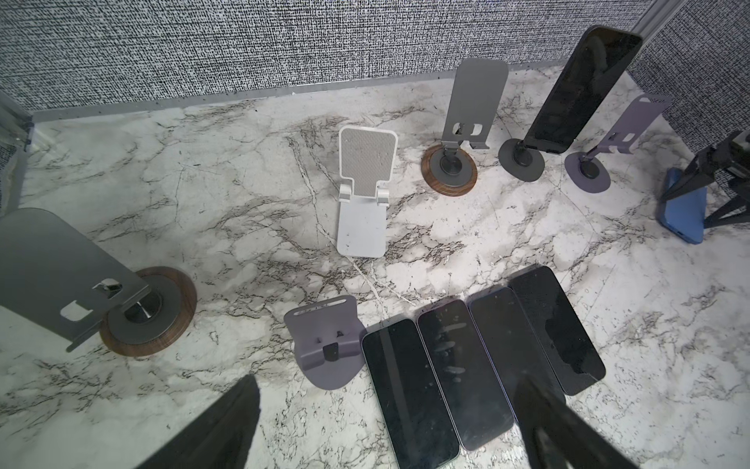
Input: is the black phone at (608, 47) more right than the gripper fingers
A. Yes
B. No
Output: A
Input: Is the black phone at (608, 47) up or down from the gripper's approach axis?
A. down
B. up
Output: B
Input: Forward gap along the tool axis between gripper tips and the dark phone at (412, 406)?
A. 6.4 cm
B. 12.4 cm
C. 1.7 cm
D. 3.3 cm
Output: B
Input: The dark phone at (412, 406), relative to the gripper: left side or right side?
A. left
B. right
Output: B
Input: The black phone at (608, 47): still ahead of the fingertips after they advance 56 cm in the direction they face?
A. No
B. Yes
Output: A
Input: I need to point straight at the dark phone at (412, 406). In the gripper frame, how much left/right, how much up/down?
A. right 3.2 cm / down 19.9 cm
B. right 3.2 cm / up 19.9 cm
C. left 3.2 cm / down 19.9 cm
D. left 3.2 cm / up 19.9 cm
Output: A
